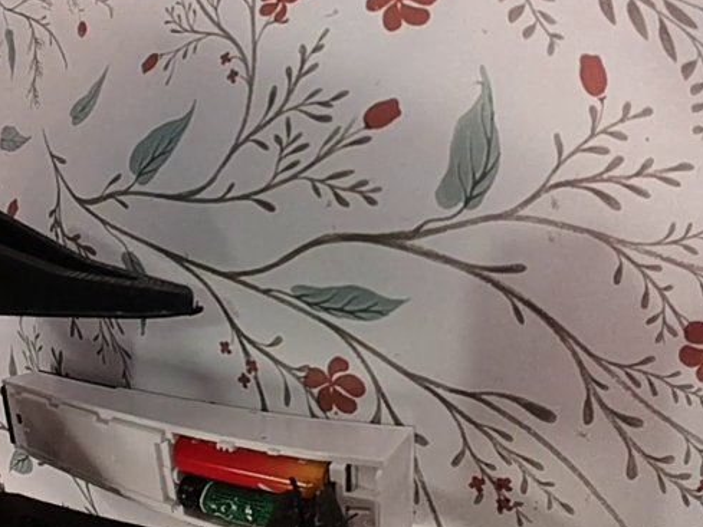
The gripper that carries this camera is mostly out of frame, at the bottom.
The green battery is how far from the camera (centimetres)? Somewhere near 10.8 centimeters.
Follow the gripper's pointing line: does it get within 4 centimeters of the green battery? Yes.
